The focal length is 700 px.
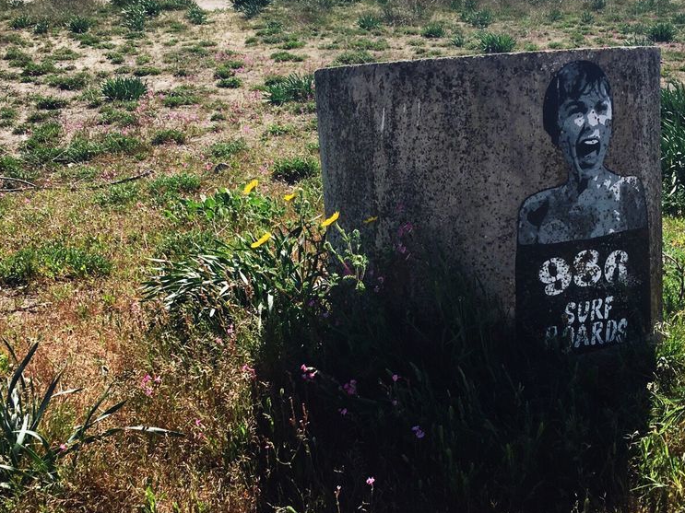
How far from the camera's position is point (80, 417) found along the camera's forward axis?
11.3 ft

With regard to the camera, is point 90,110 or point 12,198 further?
point 90,110

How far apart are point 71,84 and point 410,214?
995 centimetres

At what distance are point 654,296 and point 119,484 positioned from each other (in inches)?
105

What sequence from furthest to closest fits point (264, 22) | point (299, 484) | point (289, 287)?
point (264, 22) > point (289, 287) > point (299, 484)

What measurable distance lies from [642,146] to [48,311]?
379cm

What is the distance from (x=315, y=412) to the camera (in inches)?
131

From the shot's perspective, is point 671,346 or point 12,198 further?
point 12,198

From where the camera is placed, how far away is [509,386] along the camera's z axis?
3.16m

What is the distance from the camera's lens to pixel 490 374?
10.4 ft

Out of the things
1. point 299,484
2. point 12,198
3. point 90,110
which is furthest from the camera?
point 90,110

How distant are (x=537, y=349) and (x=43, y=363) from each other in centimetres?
265

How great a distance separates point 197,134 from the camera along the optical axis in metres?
9.58

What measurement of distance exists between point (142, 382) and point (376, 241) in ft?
4.58

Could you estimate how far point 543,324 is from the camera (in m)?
3.37

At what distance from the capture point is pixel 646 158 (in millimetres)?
3327

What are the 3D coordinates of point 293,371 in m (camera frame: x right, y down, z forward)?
(-0.23, 0.56, 3.45)

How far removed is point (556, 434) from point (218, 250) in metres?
2.37

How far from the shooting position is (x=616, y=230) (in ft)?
10.9

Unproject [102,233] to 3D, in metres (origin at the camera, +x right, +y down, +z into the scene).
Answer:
(-2.03, -0.20, 6.07)

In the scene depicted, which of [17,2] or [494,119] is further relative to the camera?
[17,2]

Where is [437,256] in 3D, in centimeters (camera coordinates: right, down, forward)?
(46, 0, 338)

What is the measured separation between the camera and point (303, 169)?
7.67m
